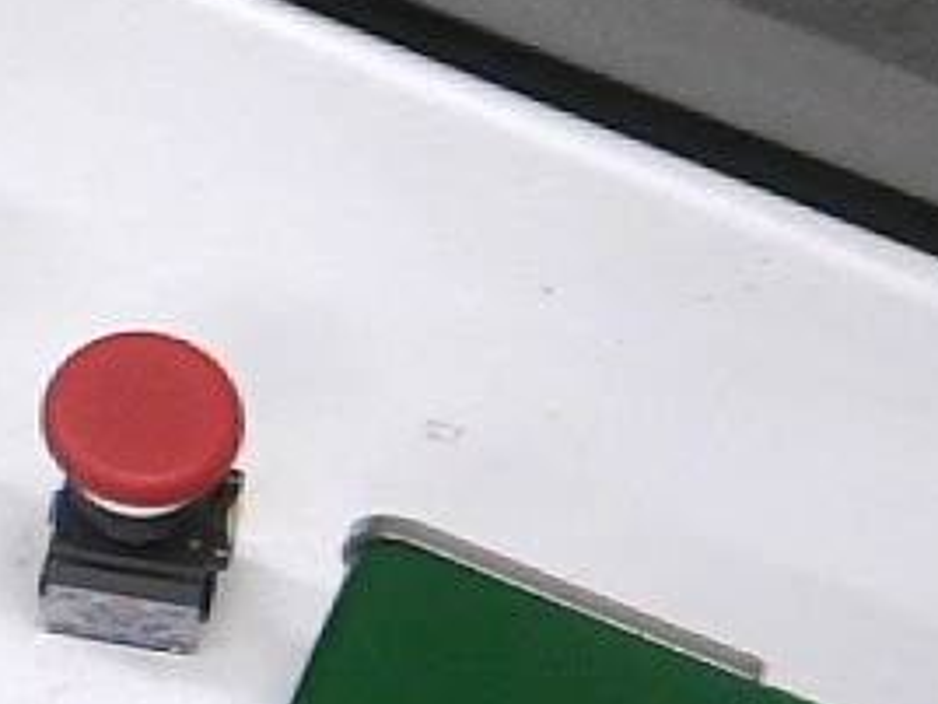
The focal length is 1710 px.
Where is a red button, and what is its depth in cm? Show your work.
Position in the image: (141, 415)
Edge pixels: (43, 420), (243, 420)
Apparent span = 243 - 43 = 200 px
Real span ~ 3.7 cm
Depth = focal length * real span / apparent span = 1710 * 3.7 / 200 = 31.6 cm
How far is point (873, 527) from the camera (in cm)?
42.3
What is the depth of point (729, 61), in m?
0.453
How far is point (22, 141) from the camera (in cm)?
44.2
